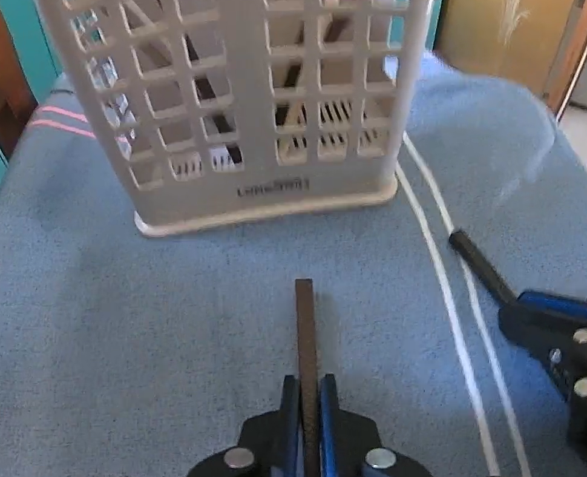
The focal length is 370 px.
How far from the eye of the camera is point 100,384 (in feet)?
0.409

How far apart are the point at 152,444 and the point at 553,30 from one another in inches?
39.46

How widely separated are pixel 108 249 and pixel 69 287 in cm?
2.7

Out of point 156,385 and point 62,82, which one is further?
point 62,82

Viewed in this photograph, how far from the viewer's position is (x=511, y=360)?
0.126 meters

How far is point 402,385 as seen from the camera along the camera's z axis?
12.4 centimetres

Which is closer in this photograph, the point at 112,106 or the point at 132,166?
the point at 112,106

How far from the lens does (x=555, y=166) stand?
0.196 m

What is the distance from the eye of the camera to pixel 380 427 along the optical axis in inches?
4.48

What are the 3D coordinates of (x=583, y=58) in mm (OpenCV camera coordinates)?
(599, -419, 545)

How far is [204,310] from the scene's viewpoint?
14.7 centimetres

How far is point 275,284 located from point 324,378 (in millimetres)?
50

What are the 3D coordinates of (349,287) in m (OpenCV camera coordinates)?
(0.023, 0.020, 0.152)

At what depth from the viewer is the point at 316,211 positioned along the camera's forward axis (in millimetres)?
180

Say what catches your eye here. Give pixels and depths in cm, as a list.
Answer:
- blue-cloth tabletop (111, 328): 14.1 cm

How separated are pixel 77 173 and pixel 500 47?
43.53 inches

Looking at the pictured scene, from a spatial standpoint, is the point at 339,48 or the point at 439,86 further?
the point at 439,86

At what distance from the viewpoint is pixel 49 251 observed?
0.163 meters
